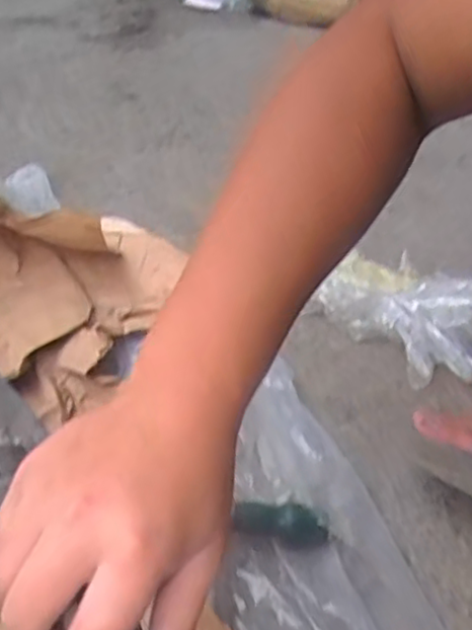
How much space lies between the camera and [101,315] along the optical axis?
716mm

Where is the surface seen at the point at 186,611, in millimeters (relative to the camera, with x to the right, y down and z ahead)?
(-22, 129, 311)

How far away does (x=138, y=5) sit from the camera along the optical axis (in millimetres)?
1430

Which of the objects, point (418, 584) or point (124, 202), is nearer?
point (418, 584)

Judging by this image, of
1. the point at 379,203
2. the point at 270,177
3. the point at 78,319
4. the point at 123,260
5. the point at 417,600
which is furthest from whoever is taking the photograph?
the point at 123,260

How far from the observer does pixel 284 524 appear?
22.69 inches

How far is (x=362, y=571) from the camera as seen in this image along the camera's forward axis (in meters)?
0.591

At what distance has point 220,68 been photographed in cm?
123.4

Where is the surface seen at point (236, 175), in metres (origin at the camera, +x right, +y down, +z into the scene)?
(0.000, -0.076, 0.381)

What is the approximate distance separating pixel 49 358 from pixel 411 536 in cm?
36.2

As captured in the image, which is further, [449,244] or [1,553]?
[449,244]

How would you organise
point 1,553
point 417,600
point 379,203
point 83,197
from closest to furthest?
point 1,553 → point 379,203 → point 417,600 → point 83,197

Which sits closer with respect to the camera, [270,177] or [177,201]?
[270,177]

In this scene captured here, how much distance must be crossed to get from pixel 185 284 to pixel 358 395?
1.375 ft

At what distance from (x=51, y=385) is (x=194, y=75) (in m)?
0.752

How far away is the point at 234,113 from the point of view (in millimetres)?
1153

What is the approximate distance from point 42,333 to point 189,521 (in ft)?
1.384

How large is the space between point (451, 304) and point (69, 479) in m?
0.523

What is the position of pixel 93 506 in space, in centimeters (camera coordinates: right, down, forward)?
(-5.8, 7.8, 28.7)

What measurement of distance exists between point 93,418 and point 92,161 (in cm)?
76.7

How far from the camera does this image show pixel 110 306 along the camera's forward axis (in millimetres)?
721

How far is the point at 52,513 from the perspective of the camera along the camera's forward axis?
29.3 cm

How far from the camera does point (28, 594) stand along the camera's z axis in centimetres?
28.4
